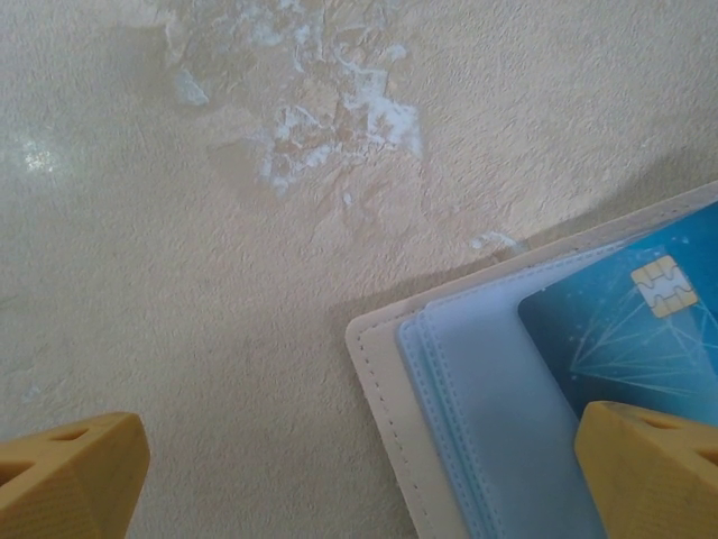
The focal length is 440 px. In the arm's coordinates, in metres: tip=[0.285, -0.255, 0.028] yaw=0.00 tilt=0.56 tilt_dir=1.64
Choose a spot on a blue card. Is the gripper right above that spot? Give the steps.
Blue card: pixel (628, 337)
Where the gripper would land: (360, 412)
Gap right in the picture ≈ 0.059 m
Gap up in the picture ≈ 0.019 m
Picture right, in the arm's axes = (cos(yaw), sin(yaw)) = (cos(0.00), sin(0.00)) = (1.000, 0.000)
Picture up, in the arm's axes = (-sin(yaw), cos(yaw)) = (0.000, 1.000)
Move = gap right * picture right + gap up * picture up = 0.059 * (1.000, 0.000) + 0.019 * (0.000, 1.000) = (0.059, 0.019) m
Target = tip + move = (0.285, -0.255) + (0.059, 0.019) = (0.344, -0.236) m
Length of the move = sqrt(0.059^2 + 0.019^2) = 0.062 m
Lined up (within 0.02 m)? 0.062 >= 0.02, so no
